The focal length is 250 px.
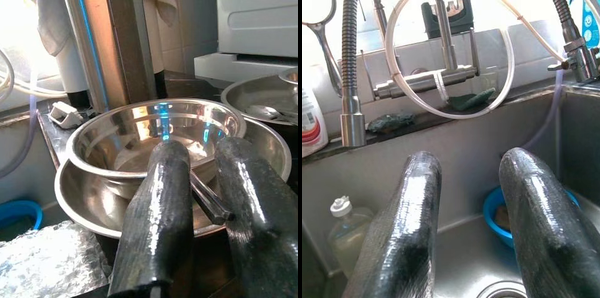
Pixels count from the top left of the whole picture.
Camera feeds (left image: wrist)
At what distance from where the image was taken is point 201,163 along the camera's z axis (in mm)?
146

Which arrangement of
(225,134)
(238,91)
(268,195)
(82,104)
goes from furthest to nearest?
(82,104), (238,91), (225,134), (268,195)

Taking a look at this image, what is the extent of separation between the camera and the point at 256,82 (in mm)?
338

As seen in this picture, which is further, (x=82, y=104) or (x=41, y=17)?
(x=82, y=104)

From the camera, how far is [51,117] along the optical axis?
409 mm

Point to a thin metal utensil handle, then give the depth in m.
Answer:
(209, 198), 0.075 m

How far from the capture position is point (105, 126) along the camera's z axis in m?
0.225

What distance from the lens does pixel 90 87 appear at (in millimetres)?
366

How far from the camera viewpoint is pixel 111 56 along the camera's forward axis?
0.340 metres

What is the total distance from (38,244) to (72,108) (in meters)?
0.267

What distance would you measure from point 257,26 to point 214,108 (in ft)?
1.015

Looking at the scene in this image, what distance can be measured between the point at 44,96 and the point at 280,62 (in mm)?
430

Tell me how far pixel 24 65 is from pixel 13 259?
17.87 inches

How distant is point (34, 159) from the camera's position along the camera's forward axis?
523mm

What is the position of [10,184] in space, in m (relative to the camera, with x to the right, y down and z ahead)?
(-0.289, 0.074, 0.521)

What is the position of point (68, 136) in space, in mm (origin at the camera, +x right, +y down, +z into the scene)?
(-112, -18, 346)

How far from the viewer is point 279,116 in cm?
23.1

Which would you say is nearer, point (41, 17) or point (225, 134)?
point (225, 134)
